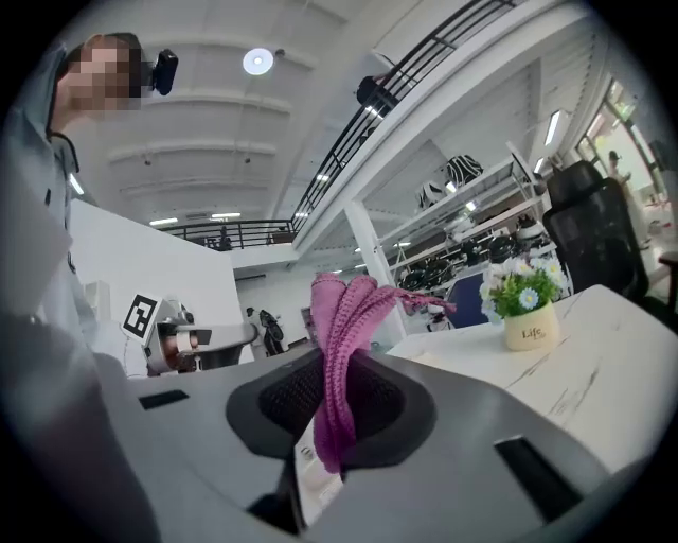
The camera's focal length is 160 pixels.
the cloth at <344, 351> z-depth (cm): 8.9
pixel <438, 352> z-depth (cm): 38.5
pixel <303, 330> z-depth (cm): 496.2
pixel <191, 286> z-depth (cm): 171.2
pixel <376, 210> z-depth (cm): 361.5
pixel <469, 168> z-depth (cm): 118.4
